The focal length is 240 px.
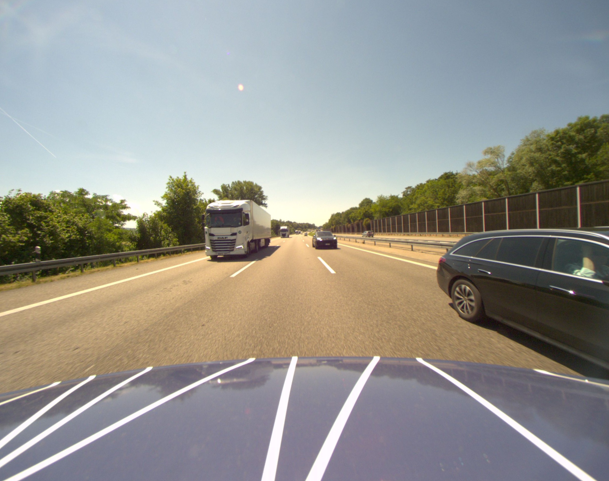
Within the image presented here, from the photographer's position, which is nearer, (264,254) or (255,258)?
(255,258)

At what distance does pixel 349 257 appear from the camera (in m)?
14.7

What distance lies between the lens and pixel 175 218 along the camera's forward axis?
1079 inches

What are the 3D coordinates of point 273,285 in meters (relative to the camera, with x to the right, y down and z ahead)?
(-1.00, 1.43, 7.68)

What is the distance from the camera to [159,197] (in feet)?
90.2

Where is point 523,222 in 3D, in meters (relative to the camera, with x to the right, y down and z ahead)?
(26.95, -2.30, 31.09)

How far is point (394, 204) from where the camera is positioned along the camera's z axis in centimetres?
7643

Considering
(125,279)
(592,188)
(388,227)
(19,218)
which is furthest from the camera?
(388,227)

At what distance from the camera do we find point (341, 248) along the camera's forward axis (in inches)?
878

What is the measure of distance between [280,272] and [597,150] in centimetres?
5098

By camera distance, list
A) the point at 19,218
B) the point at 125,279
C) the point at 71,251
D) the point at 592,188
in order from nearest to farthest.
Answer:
1. the point at 125,279
2. the point at 19,218
3. the point at 71,251
4. the point at 592,188

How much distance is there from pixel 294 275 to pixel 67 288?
7.75m

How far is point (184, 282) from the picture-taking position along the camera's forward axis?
27.8ft

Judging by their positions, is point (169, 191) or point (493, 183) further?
point (493, 183)

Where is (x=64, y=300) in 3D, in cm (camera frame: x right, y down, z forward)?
(-655, 165, 634)

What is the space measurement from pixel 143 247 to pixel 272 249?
39.2 feet

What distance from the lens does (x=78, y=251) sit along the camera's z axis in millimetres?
14583

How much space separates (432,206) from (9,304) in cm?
6843

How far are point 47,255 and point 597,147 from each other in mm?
60788

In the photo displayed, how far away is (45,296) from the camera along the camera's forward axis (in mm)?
6957

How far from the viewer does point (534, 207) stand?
29.6m

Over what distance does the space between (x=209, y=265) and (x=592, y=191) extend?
34489 millimetres
